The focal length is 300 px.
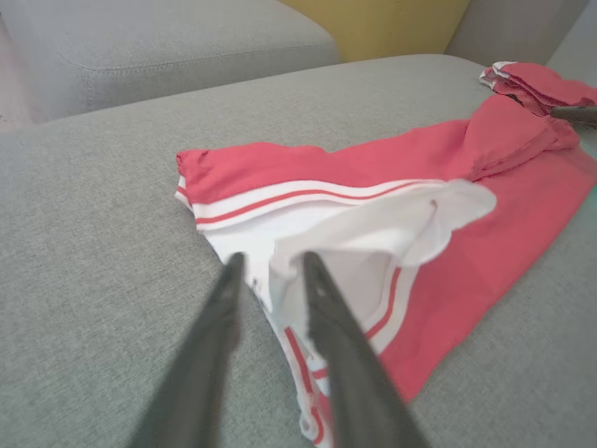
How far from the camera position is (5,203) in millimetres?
172

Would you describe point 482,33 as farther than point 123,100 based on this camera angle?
Yes

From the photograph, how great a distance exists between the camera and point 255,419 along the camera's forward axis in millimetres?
126

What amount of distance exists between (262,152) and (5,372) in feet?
0.564

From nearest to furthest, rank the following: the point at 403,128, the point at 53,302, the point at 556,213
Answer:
the point at 53,302 → the point at 556,213 → the point at 403,128

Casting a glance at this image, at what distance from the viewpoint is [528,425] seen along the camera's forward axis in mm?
158

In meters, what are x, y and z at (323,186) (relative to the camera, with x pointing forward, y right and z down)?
(0.189, 0.015, -0.023)

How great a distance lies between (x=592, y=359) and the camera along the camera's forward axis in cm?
19.7

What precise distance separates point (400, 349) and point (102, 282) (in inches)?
6.17

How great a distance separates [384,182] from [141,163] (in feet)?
0.575

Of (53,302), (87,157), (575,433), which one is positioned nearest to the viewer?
(53,302)

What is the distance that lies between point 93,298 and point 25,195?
0.326ft

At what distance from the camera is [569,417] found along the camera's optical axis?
0.549ft

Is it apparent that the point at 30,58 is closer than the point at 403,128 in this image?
No

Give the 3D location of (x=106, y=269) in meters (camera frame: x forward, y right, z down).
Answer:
(0.154, -0.104, 0.025)

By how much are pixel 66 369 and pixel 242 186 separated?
0.410 feet

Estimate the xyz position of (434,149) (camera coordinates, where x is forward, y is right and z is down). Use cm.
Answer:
(25.2, 10.7, -5.9)

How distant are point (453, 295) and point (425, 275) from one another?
0.020m

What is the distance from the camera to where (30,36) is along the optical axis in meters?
0.488

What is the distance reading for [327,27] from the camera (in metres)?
0.744

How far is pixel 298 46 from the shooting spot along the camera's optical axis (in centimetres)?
59.5

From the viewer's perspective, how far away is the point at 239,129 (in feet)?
0.879

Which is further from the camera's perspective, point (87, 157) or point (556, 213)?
point (556, 213)
